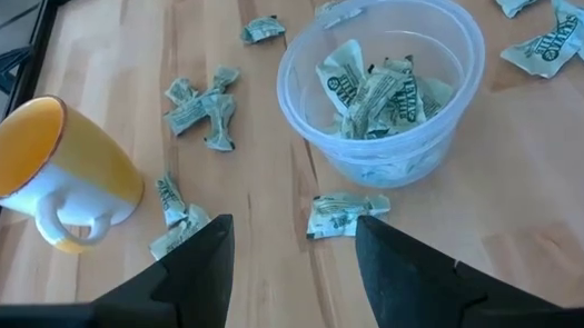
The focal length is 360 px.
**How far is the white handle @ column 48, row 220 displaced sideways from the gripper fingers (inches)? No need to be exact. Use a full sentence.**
To be in line with the white handle @ column 48, row 220, the fingertips should slide 6 inches left.

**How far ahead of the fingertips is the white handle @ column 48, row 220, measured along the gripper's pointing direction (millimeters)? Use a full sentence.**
Along where the gripper points, the separation between its tips and the white handle @ column 48, row 220 is 119 millimeters.

